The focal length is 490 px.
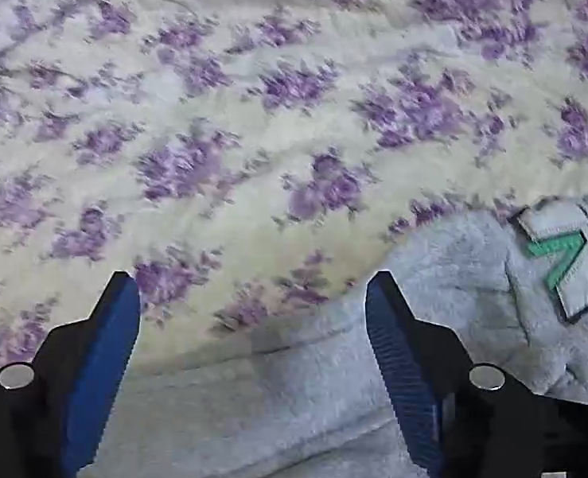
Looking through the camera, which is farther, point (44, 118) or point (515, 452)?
point (44, 118)

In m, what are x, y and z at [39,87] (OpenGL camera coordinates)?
(-0.245, 0.140, -0.411)

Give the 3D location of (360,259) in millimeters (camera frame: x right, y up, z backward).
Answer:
(32, -10, -239)

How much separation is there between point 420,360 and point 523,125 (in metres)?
0.225

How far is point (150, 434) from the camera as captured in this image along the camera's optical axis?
0.202 metres

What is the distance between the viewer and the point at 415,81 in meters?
0.303

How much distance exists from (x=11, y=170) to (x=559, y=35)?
44.9cm

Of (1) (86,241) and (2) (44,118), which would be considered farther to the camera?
(2) (44,118)

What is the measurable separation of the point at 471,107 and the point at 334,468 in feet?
0.718

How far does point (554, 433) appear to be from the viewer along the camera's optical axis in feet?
0.236

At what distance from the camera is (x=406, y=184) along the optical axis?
26.0 cm

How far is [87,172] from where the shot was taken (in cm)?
34.2

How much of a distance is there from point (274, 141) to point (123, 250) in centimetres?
11.6

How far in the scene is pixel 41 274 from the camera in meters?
0.285

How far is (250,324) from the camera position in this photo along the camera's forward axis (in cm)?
23.1

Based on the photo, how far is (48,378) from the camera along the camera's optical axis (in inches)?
3.03

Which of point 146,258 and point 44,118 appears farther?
point 44,118

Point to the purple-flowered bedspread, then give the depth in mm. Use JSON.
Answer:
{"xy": [331, 60], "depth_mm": 325}
